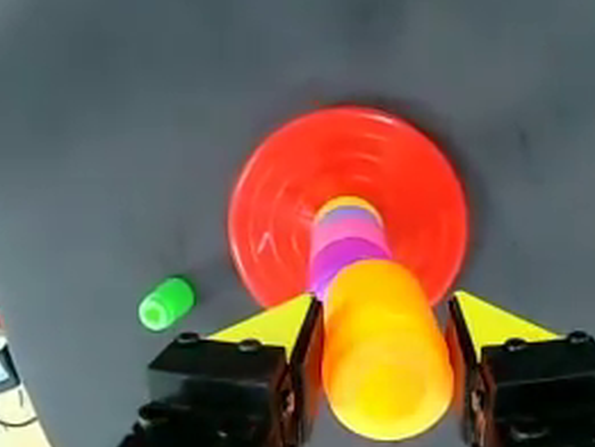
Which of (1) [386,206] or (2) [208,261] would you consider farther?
(2) [208,261]

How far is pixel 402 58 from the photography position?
0.33m

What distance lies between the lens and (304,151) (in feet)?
1.07

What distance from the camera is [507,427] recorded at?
0.09 m

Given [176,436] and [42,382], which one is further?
[42,382]

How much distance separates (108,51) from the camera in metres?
0.36

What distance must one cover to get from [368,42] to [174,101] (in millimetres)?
154

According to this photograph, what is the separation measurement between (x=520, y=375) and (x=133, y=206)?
12.98 inches

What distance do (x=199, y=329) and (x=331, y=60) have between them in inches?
9.14

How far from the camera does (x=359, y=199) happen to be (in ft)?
1.05

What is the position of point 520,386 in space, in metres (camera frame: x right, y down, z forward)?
(0.047, 0.039, 0.096)

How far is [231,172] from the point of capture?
35.7 centimetres

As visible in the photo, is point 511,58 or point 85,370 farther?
point 85,370

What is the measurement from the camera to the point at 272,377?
0.352 feet

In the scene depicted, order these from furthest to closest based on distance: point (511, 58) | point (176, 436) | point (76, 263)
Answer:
1. point (76, 263)
2. point (511, 58)
3. point (176, 436)

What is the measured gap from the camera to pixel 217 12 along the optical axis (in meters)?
0.34

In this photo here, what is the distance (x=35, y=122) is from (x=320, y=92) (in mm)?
254

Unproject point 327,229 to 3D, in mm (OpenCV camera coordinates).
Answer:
(16, 3, 266)

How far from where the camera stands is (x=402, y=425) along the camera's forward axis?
5.00 inches

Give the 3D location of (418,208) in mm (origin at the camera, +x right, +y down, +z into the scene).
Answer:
(82, -9, 323)

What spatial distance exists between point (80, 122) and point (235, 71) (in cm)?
14.2

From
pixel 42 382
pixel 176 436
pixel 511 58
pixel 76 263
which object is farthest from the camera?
pixel 42 382

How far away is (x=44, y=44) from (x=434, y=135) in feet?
1.12
